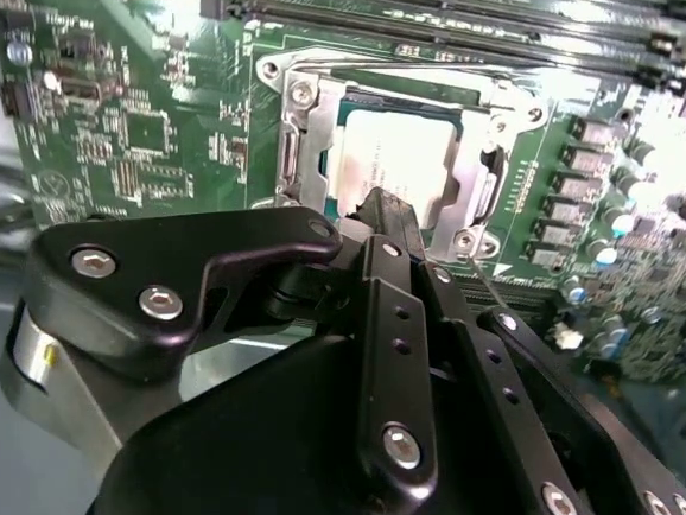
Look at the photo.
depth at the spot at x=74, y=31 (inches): 6.2
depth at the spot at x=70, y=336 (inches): 2.8
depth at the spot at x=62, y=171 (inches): 7.4
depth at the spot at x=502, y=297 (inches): 8.2
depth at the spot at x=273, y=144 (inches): 7.0
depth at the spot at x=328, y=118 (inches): 6.4
